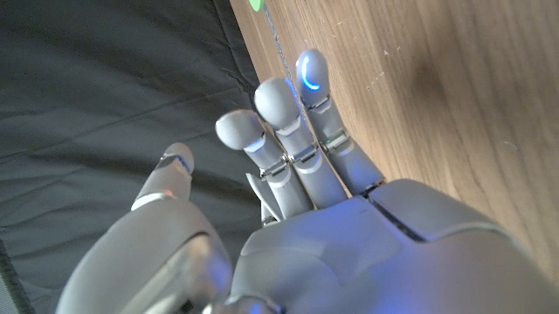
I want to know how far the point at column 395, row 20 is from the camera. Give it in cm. 14.6 cm
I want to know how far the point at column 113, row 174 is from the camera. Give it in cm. 57.0 cm
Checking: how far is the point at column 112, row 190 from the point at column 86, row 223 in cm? 10.9 cm
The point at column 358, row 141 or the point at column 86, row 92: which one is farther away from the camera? the point at column 86, row 92
